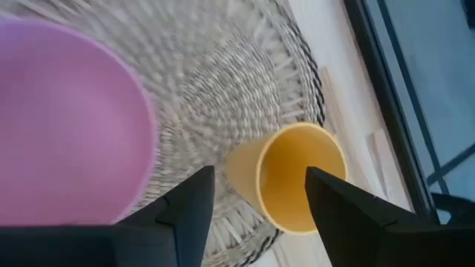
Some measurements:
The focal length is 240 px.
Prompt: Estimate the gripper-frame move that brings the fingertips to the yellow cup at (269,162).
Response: right 0.025 metres, down 0.069 metres, forward 0.147 metres

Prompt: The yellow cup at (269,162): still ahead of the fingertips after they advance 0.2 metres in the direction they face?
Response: no

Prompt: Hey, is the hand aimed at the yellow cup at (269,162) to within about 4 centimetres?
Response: no

